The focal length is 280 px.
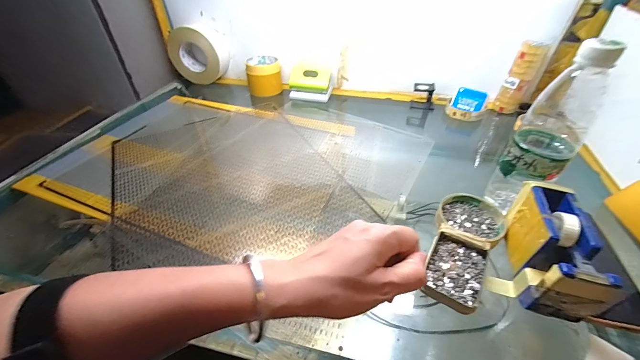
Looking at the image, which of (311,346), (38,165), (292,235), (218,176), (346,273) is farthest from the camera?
(38,165)

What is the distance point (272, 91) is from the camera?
0.727 m

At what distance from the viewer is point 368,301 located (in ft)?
0.619

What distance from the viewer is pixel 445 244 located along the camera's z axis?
0.352m

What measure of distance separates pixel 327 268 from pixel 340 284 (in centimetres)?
1.4

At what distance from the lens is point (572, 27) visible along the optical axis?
0.584 meters

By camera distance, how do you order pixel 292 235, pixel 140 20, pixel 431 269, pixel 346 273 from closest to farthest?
pixel 346 273, pixel 431 269, pixel 292 235, pixel 140 20

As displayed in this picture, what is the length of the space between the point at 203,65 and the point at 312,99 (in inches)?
13.09

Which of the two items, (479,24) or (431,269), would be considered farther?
(479,24)

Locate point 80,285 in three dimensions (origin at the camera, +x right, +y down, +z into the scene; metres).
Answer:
(-0.153, 0.067, 0.176)

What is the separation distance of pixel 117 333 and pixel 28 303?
61 millimetres

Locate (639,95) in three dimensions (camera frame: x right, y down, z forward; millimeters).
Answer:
(509, -134, 440)

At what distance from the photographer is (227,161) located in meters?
0.499

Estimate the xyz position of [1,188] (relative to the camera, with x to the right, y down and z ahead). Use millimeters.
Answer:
(-547, 14, 474)

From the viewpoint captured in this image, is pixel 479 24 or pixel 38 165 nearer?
pixel 38 165

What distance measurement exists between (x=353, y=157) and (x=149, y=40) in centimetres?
87.8

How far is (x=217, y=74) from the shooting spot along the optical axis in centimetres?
76.6

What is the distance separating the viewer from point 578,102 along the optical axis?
0.561m

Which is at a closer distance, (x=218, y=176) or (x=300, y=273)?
(x=300, y=273)

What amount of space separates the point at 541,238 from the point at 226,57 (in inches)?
30.35

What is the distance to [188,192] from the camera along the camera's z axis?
1.444ft

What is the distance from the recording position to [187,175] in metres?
0.471

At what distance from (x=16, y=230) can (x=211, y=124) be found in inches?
15.47
